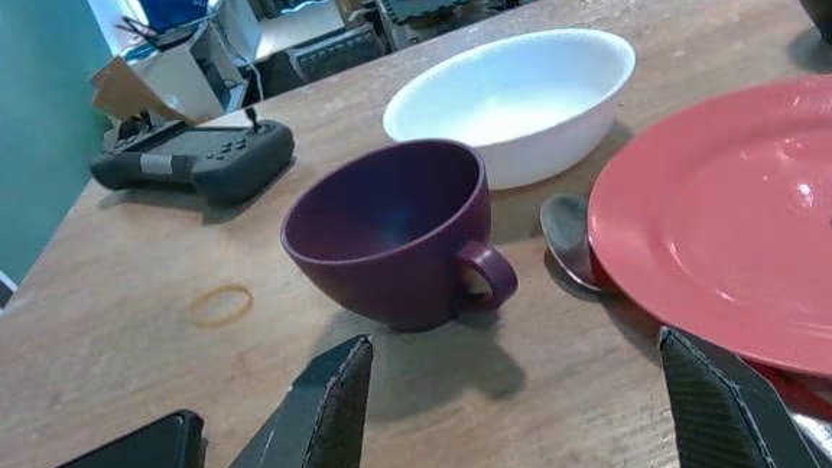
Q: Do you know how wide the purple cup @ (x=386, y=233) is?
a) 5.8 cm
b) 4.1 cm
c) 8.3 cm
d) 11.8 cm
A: c
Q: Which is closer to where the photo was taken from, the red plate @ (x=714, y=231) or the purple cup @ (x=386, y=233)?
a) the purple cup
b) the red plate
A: b
